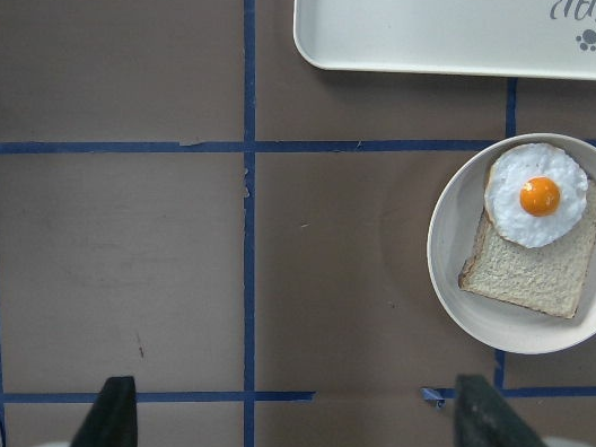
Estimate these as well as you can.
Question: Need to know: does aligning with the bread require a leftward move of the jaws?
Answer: no

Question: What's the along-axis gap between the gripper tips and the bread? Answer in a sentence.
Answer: The gripper's remaining advance to be level with the bread is 31.2 cm.

